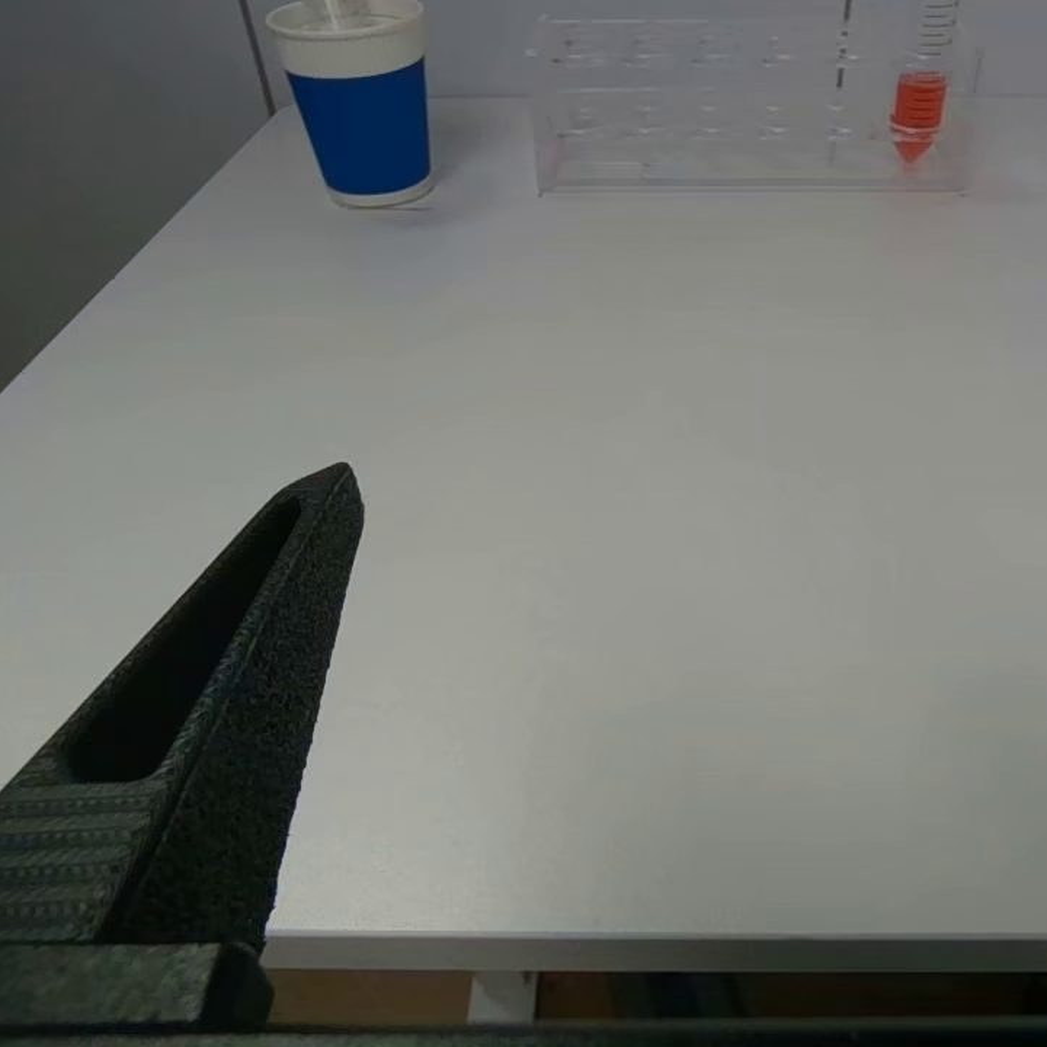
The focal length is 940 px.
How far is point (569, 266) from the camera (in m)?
0.457
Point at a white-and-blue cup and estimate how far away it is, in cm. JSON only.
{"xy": [378, 103], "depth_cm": 48.0}
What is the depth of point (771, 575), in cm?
29.3
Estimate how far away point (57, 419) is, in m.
0.360
